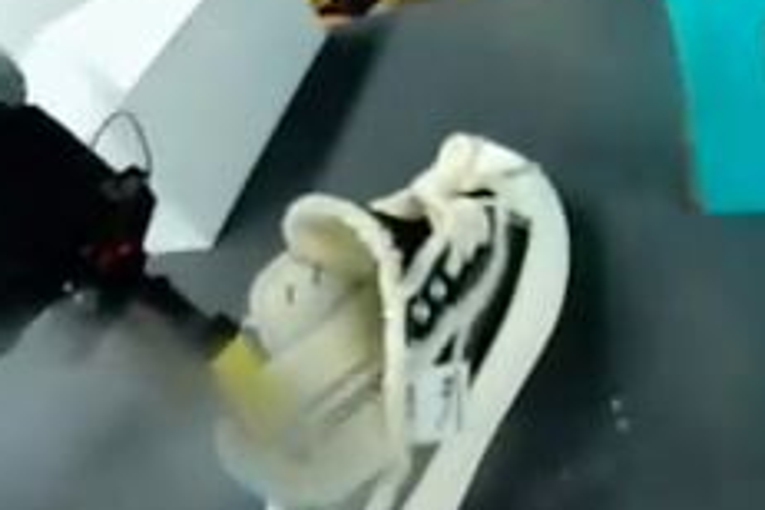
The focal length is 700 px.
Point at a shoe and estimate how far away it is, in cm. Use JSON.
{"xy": [405, 312], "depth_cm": 29.5}
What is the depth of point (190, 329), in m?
0.28
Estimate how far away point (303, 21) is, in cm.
66.0
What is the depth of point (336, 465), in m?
0.29
